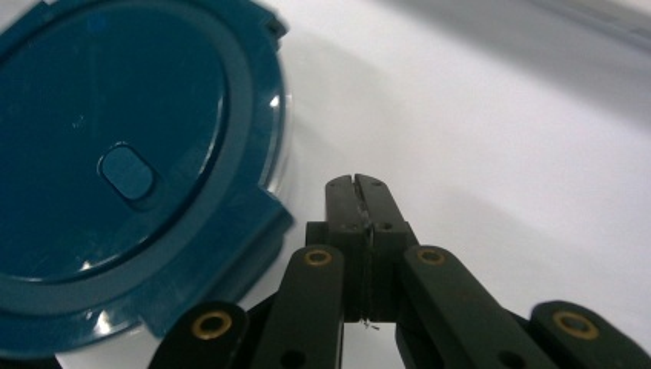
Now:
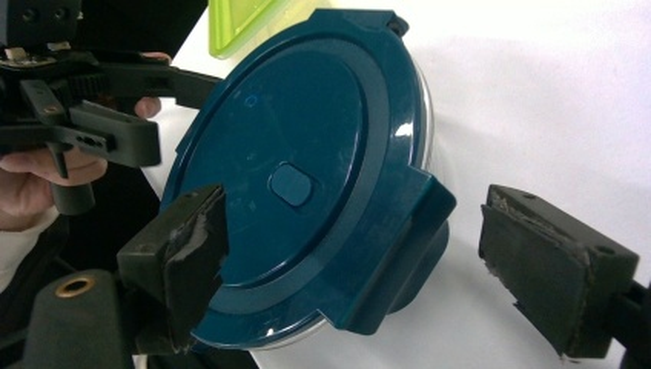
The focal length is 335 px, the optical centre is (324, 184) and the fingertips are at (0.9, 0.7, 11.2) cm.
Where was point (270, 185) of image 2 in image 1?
[101, 167]
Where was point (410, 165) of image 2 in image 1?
[261, 185]
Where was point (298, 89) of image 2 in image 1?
[151, 58]
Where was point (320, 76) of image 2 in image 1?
[181, 52]
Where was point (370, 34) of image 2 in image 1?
[248, 27]
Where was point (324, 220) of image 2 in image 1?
[162, 222]
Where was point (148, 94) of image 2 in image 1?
out of view
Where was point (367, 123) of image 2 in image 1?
[226, 126]
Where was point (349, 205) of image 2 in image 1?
[192, 210]
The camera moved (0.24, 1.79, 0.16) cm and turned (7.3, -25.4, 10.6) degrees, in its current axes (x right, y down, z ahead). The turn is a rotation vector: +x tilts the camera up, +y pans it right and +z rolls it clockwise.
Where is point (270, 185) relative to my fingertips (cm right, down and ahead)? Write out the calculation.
Match in image 1: (101, 167)
Lens distortion: small
With the camera's turn undone = (101, 167) rotated by (-7.3, 25.4, -10.6) degrees = (278, 232)
Parallax in y = 232 − 185 = 47 px
Pixels from centre = 232 − 184 = 48 px
Depth = (focal length × move down − pixels from centre × move ahead) / parallax = (335 × 1.79 − 48 × 0.16) / 47 = (599.65 − 7.68) / 47 = 591.97 / 47 = 12.6 cm
Right of the camera = (x − centre x) × depth / focal length = (270 − 324) × 12.6 / 335 = -2.0 cm
Down from the camera = (y − centre y) × depth / focal length = (185 − 184) × 12.6 / 335 = 0.0 cm
From the fingertips = (right, down, depth) − fingertips = (-2.0, 0.0, 12.6) − (0.9, 0.7, 11.2) = (-2.9, -0.7, 1.4) cm
Between the fingers? maybe
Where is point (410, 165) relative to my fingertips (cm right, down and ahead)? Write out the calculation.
Match in image 1: (261, 185)
Lens distortion: small
With the camera's turn undone = (261, 185) rotated by (-7.3, 25.4, -10.6) degrees = (417, 227)
Parallax in y = 227 − 165 = 62 px
Pixels from centre = 227 − 184 = 43 px
Depth = (focal length × move down − pixels from centre × move ahead) / parallax = (335 × 1.79 − 43 × 0.16) / 62 = (599.65 − 6.88) / 62 = 592.77 / 62 = 9.6 cm
Right of the camera = (x − centre x) × depth / focal length = (410 − 324) × 9.6 / 335 = 2.5 cm
Down from the camera = (y − centre y) × depth / focal length = (165 − 184) × 9.6 / 335 = -0.5 cm
From the fingertips = (right, down, depth) − fingertips = (2.5, -0.5, 9.6) − (0.9, 0.7, 11.2) = (1.6, -1.2, -1.6) cm
Between the fingers? maybe
